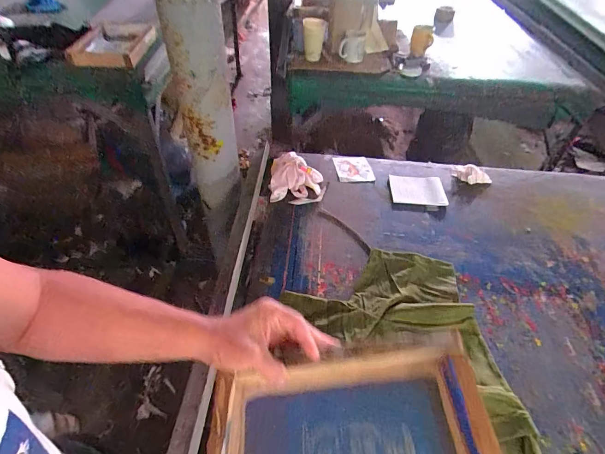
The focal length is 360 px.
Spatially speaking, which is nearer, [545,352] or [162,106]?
[545,352]

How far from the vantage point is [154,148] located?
4.746 feet

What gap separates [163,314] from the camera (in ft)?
1.47

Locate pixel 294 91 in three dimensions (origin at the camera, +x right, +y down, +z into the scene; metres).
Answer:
(-0.036, -0.600, 1.581)

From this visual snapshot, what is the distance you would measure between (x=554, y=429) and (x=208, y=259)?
1546mm

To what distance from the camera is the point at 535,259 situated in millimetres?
707

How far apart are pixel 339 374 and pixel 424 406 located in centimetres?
10.4

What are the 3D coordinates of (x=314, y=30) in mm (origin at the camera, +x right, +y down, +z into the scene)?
(42, -681, 1238)

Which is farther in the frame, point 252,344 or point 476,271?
point 476,271

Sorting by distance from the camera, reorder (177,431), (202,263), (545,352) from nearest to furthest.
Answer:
(177,431) → (545,352) → (202,263)

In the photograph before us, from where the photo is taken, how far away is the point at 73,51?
1215 millimetres

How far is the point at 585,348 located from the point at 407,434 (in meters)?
0.38

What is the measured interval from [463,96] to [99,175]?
1.52 meters

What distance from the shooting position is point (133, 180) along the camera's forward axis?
1566 mm

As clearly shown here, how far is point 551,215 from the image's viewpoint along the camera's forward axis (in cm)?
78.3

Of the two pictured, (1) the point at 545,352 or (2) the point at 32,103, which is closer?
(1) the point at 545,352

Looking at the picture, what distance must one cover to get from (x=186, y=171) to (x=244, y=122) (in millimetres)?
950

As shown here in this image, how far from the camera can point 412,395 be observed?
42.7 cm

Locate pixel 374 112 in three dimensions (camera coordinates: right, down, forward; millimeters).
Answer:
(488, -772, 2414)

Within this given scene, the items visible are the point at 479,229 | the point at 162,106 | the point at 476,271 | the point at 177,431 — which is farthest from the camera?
the point at 162,106

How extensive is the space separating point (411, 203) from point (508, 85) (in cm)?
80.6

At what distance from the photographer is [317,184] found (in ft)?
2.71

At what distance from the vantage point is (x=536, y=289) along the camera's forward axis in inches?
25.78
